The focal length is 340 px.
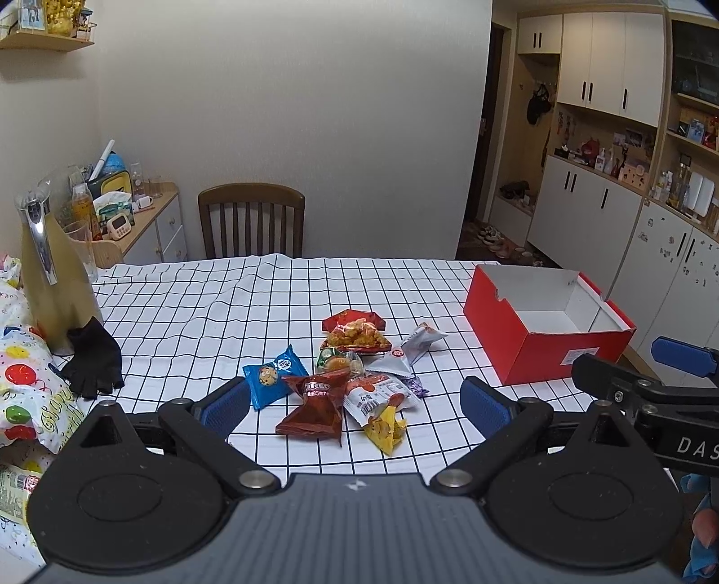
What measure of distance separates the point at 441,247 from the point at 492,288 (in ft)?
3.67

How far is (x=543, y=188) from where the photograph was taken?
91.84 inches

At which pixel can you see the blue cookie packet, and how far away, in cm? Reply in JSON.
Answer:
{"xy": [274, 375], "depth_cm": 43.0}

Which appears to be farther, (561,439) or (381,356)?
(381,356)

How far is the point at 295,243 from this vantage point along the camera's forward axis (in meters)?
1.30

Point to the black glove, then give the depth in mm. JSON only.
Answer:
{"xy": [94, 359], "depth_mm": 425}

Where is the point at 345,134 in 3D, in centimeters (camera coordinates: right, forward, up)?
(-4.1, 123.3, 65.7)

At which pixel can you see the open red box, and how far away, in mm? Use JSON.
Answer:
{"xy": [539, 354], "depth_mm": 451}

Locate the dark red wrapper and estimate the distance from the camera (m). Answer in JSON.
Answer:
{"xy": [314, 404], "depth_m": 0.377}

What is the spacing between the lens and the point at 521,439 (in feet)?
0.23

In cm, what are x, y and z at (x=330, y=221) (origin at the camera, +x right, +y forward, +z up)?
(-10.8, 142.7, 33.5)

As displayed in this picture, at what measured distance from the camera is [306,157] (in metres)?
1.26

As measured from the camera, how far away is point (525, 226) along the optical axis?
2656 mm

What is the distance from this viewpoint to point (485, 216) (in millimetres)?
3203

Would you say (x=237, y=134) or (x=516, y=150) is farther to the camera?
(x=516, y=150)

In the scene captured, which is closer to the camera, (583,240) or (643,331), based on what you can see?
(643,331)

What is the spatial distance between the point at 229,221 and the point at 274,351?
38.41 inches

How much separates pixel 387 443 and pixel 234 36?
1.37 m

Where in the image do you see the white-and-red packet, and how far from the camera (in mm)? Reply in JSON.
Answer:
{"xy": [372, 397], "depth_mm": 414}

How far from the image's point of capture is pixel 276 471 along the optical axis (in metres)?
0.35

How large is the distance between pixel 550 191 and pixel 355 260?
227.9cm

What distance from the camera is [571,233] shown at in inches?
82.95

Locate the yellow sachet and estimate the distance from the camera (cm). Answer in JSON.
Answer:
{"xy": [384, 428], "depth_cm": 38.0}
